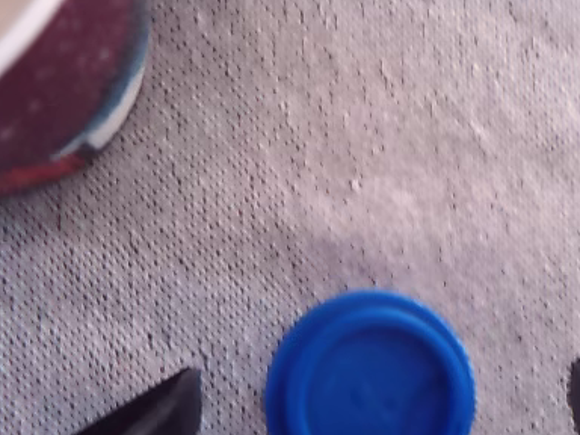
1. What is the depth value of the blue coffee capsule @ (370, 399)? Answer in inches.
4 in.
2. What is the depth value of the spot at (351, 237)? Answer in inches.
6 in.
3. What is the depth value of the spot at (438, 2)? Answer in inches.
6 in.
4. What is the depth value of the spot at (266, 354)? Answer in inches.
6 in.
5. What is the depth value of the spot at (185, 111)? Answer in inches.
6 in.
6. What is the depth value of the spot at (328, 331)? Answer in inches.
4 in.
